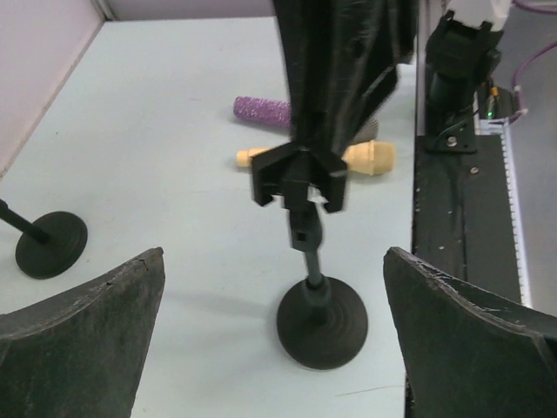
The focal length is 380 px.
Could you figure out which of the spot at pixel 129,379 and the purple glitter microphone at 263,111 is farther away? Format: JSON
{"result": "purple glitter microphone at 263,111"}
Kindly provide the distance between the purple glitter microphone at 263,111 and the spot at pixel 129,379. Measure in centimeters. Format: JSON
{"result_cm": 54.2}
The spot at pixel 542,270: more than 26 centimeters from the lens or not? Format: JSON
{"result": true}
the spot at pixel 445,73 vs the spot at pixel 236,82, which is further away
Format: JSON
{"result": "spot at pixel 236,82"}
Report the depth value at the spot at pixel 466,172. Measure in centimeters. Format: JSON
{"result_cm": 52.5}
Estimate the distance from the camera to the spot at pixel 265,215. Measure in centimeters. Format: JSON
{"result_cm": 54.4}
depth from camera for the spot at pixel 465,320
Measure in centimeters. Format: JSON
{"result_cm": 8.5}
